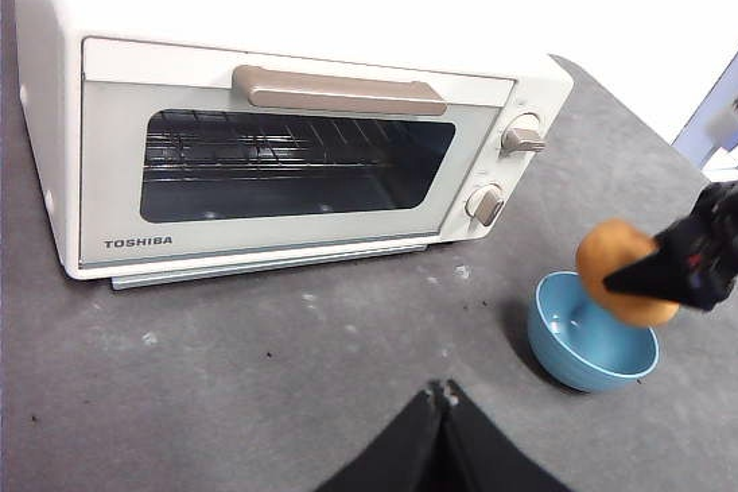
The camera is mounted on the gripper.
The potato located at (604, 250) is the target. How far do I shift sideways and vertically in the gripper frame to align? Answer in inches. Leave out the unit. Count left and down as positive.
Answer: -5.0, 3.1
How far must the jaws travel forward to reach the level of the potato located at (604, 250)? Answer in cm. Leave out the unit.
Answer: 35.7
